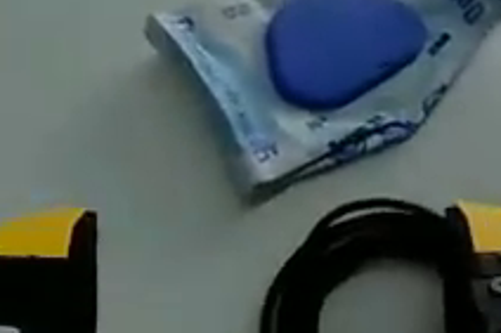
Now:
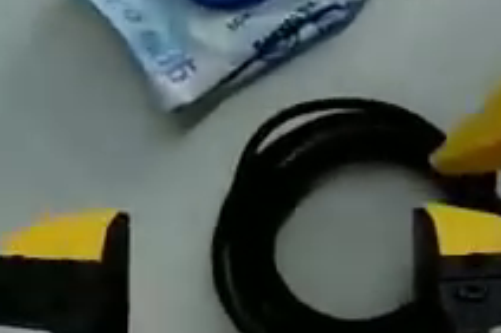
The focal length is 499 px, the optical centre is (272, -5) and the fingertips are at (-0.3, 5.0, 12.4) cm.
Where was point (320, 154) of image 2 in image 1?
[366, 245]
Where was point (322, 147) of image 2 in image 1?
[369, 239]
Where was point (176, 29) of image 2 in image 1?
[263, 117]
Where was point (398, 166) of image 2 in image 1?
[430, 265]
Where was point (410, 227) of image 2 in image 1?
[438, 305]
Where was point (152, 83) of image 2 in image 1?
[241, 159]
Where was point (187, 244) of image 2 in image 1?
[243, 309]
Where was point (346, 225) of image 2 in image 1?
[383, 306]
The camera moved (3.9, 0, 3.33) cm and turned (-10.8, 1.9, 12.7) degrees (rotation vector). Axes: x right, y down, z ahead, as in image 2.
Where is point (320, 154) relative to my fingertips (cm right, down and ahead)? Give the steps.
Same point in image 1: (366, 245)
Lens distortion: too large to triangulate
Depth: about 19.3 cm
Right of the camera: about 1.9 cm
Down from the camera: about 6.4 cm
Offset = (right, down, depth) - fingertips = (1.9, 6.4, 19.3) - (-0.3, 5.0, 12.4) = (2.2, 1.4, 6.9) cm
Is that point where the fingertips would close? no
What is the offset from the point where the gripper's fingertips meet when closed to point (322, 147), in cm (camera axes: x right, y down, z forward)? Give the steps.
Same point in image 1: (369, 239)
Lens distortion: too large to triangulate
Depth: about 19.4 cm
Right of the camera: about 2.0 cm
Down from the camera: about 6.1 cm
Offset = (right, down, depth) - fingertips = (2.0, 6.1, 19.4) - (-0.3, 5.0, 12.4) = (2.3, 1.1, 7.0) cm
Is that point where the fingertips would close? no
